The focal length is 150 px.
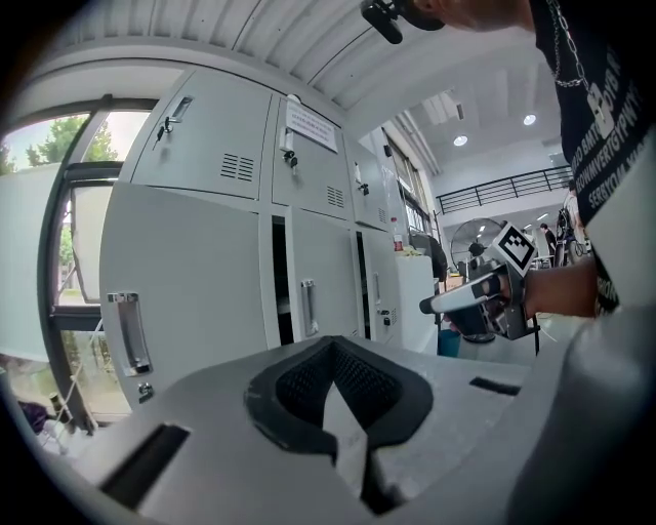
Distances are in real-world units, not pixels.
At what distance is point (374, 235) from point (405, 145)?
507.7cm

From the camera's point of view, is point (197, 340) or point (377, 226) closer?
point (197, 340)

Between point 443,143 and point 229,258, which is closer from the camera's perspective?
point 229,258

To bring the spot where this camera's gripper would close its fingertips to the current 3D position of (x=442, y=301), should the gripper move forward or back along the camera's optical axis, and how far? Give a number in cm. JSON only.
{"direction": "forward", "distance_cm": 7.5}

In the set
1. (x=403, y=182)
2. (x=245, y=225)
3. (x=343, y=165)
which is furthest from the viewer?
(x=403, y=182)

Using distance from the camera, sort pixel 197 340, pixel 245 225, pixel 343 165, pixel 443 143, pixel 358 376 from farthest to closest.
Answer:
1. pixel 443 143
2. pixel 343 165
3. pixel 245 225
4. pixel 197 340
5. pixel 358 376

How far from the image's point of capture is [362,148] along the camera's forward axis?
0.646m

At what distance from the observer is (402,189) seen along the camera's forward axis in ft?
9.596

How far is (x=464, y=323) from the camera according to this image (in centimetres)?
19.8

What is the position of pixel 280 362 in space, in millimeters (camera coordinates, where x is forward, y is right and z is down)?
(66, -24, 49)

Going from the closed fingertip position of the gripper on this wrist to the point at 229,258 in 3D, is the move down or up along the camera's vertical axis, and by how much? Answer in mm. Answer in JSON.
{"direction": "up", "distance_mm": 58}

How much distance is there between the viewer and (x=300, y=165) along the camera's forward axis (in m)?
0.392

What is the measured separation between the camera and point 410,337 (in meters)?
0.680

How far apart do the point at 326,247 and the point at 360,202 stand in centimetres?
28.6

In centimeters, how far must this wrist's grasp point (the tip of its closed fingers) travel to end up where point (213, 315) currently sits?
21.7

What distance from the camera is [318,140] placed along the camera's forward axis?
17.64 inches

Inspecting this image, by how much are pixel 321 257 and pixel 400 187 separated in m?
3.296

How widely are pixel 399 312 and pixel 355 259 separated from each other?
15.08 inches

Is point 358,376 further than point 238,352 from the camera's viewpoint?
No

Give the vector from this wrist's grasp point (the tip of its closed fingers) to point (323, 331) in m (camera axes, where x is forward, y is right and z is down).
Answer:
(0.212, -0.020, 0.101)

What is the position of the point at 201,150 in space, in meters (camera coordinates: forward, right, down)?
(0.223, -0.262, -0.230)

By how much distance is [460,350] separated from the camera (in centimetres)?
120.4

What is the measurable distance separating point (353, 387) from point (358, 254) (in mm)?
454

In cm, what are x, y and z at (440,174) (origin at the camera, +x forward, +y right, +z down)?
(487.3, 440.7, -344.0)

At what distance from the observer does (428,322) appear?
2.833 ft

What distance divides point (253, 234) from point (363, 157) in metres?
0.630

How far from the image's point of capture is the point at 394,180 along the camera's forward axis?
1050 mm
